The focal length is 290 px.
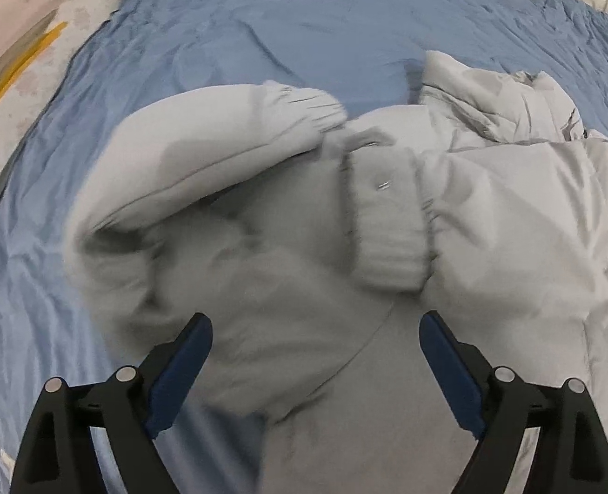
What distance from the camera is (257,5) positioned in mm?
472

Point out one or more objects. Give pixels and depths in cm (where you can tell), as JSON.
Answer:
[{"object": "large light-grey padded jacket", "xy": [476, 203]}, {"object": "ribbed cuff", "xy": [309, 110]}, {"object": "blue bedsheet", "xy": [267, 26], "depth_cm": 41.3}]

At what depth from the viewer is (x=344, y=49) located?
0.36 m

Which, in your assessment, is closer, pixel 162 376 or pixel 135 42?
pixel 162 376

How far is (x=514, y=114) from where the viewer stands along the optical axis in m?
0.20

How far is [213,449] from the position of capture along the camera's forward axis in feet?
0.58

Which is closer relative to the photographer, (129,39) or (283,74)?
(283,74)

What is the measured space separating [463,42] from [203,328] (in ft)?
1.87

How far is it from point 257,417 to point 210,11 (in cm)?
78.6

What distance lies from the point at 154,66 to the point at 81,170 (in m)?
0.25

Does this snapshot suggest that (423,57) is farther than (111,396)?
Yes

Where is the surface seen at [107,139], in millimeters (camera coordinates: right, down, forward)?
(-297, -160, 338)

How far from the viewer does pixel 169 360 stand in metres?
0.07

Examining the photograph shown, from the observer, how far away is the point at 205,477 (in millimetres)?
166

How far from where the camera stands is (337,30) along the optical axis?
1.261 feet

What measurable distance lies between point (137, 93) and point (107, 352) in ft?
1.33

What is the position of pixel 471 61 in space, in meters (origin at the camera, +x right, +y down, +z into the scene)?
(0.264, -0.294, 0.330)

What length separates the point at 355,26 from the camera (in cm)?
38.8
